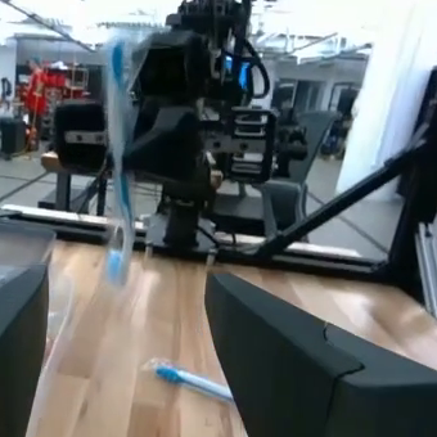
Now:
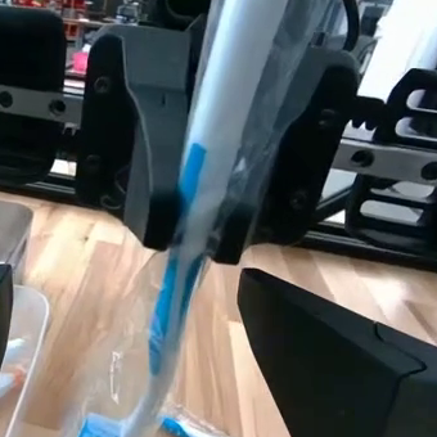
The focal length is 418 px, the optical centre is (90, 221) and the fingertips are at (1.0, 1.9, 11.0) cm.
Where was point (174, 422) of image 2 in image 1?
[171, 370]
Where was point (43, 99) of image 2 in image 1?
[93, 136]
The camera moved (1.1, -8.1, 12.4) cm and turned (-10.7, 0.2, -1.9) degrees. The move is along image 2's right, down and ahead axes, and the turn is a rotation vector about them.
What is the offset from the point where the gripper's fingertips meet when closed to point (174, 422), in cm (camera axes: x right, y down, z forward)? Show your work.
Match in image 1: (171, 370)
Lens distortion: small
Corrected for the turn = (171, 370) rotated by (10.7, -0.2, 1.9) degrees = (162, 289)
Disparity in y = 289 - 422 = -133 px
Pixels from centre = 289 - 221 = 68 px
Depth = (focal length * move down - pixels from centre * move ahead) / disparity = (418 * (-8.1) - 68 * 12.4) / (-133) = (-3385.8 - 843.2) / (-133) = -4229 / (-133) = 31.8 cm
Right of the camera = (x - centre x) * depth / focal length = (174 - 90) * 31.8 / 418 = 6.4 cm
Down from the camera = (y - centre y) * depth / focal length = (422 - 221) * 31.8 / 418 = 15.3 cm
Offset = (right, down, depth) - fingertips = (6.4, 15.3, 31.8) - (1.0, 1.9, 11.0) = (5.4, 13.4, 20.8) cm
Between the fingers? no
